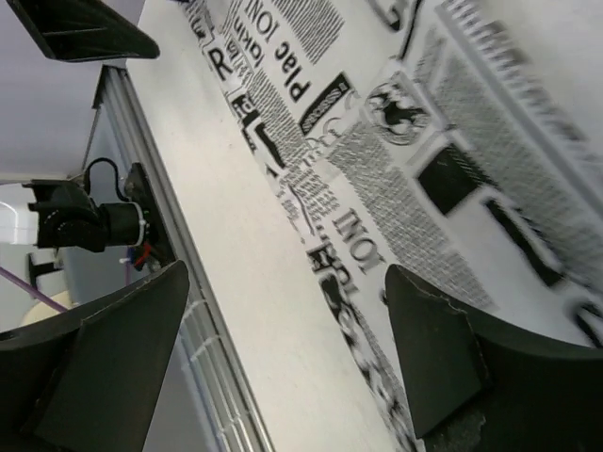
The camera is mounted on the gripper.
Query: What is the distance between the camera and the spot at <451, 337>? (Unit: cm) Answer in a sentence.
Result: It's roughly 8.4 centimeters from the lens.
Query: From the camera's point of view, which is nearer: the spot at <38, 253> or the spot at <37, 437>? Answer in a sentence.
Result: It's the spot at <37, 437>.
Query: depth from camera for the spot at <588, 108>
(Unit: cm) Tell me briefly.
Result: 17.7 centimeters, roughly.
Query: What depth would a depth sensor at the camera report for the spot at <140, 155>? (Unit: cm) Tell me briefly.
Result: Estimated at 57.2 centimeters.
Query: What's the length of the vector from the spot at <451, 337> to the spot at <84, 383>? (Unit: cm) Answer in a sentence.
Result: It comes to 8.2 centimeters.
